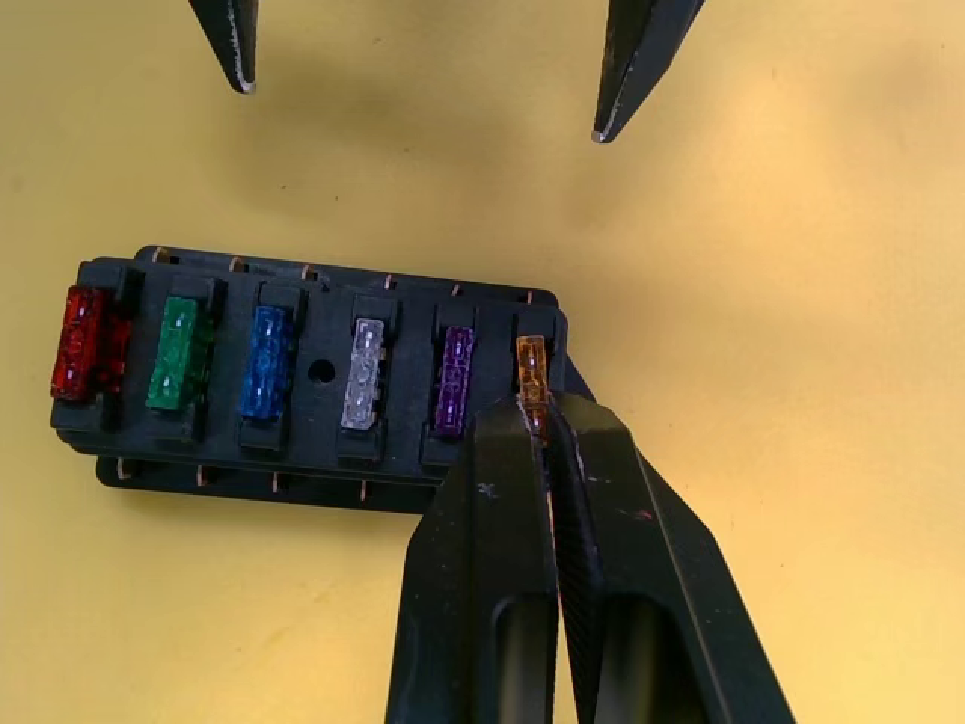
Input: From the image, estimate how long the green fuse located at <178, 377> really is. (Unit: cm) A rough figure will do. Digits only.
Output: 2
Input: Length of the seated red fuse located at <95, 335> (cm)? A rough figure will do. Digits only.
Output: 2
